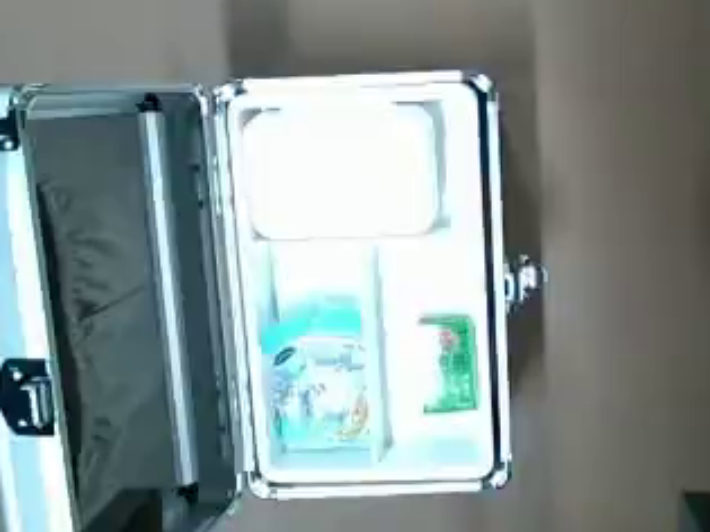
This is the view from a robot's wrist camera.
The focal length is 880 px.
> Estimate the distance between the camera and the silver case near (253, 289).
54 centimetres
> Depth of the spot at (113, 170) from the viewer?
47 centimetres
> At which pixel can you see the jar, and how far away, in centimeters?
not in frame
